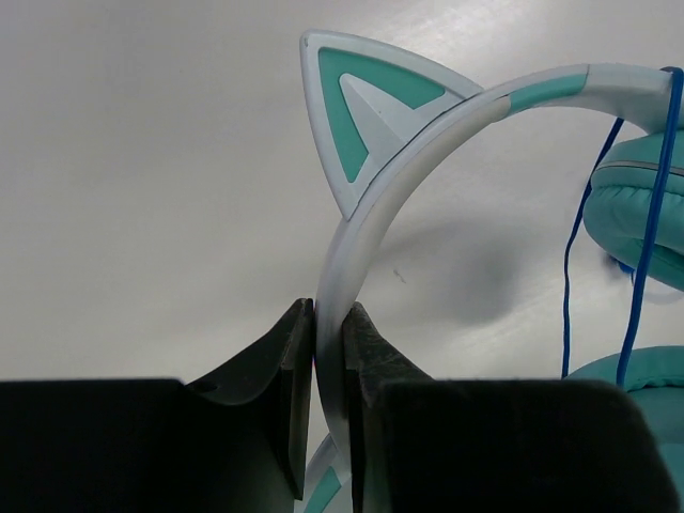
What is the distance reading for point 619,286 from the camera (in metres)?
0.294

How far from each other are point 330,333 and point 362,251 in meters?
0.027

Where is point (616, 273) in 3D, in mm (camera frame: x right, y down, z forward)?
(191, 7, 292)

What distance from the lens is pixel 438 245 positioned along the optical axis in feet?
0.962

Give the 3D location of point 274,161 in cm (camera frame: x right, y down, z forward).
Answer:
(-4.9, -6.9, 28.7)

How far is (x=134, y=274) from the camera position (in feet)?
0.988

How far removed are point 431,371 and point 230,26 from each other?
277 mm

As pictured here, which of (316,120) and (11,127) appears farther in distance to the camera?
(11,127)

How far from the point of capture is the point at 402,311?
0.302 metres

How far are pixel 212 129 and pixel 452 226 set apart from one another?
17.8 cm

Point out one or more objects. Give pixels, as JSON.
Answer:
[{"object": "cord", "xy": [654, 214]}]

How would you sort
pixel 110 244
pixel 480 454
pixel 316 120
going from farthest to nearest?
pixel 110 244
pixel 316 120
pixel 480 454

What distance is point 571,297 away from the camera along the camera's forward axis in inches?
11.67

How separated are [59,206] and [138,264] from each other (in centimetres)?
6.8

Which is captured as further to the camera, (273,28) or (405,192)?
(273,28)

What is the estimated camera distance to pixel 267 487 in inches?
2.72

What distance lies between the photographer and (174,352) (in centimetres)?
31.0

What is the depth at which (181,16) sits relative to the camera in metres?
0.274
